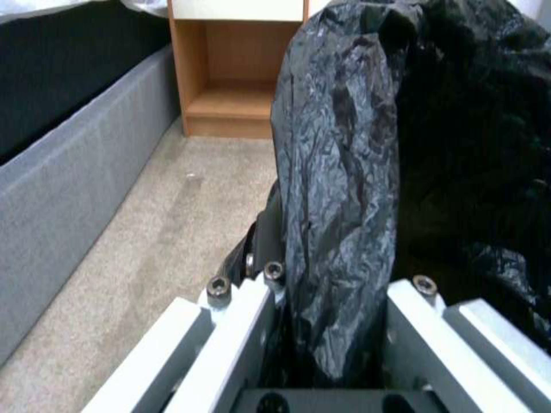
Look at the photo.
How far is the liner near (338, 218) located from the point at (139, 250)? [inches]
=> around 23.0 inches
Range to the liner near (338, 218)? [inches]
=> around 3.5 inches
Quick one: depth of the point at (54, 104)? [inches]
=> around 20.9 inches
